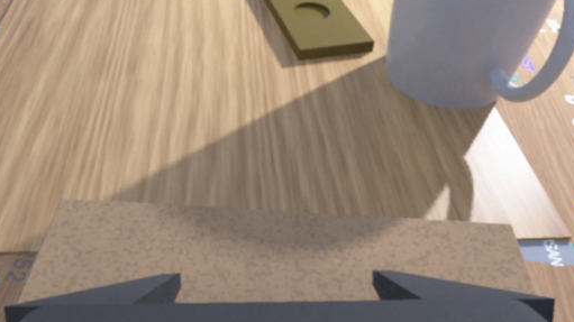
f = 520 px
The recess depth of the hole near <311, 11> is 0.4 centimetres.
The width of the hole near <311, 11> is 2.9 centimetres.
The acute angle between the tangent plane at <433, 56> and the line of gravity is 5°.
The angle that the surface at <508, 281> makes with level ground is 0°.
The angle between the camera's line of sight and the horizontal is 43°.
